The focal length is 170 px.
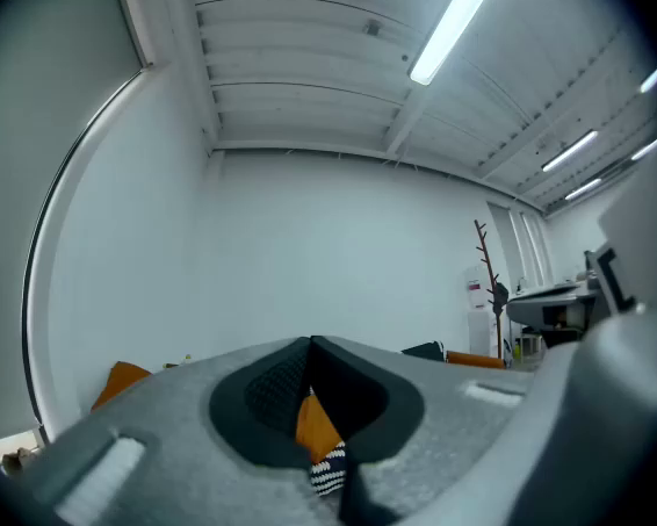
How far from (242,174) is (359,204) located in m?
1.22

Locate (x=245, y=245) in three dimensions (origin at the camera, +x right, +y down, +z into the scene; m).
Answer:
(-0.691, -0.143, 1.357)

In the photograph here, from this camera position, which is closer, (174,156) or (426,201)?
(174,156)

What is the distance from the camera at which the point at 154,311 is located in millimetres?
719

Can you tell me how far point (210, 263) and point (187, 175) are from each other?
2.419ft

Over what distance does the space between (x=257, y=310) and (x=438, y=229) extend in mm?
2101

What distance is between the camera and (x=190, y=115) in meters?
0.86

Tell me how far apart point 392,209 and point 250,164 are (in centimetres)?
158.0

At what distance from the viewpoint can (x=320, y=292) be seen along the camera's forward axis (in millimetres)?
1427

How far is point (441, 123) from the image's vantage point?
1485mm

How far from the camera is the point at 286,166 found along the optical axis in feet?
5.32

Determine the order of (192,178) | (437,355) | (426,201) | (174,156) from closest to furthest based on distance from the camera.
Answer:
(174,156) < (192,178) < (437,355) < (426,201)

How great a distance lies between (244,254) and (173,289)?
0.60 m

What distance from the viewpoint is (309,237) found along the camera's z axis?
1.51m

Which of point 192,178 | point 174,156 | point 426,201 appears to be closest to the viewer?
point 174,156

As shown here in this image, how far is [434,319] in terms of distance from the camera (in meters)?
1.63

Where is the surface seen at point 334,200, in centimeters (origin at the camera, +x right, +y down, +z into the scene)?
(6.9, -61.4, 165.8)

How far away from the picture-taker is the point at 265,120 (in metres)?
1.34

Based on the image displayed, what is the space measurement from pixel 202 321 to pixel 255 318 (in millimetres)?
429

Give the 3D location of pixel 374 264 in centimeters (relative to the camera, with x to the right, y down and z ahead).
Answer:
(42.1, 1.2, 160.0)

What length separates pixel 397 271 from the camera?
1.64m

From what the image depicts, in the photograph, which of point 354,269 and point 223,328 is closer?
point 223,328
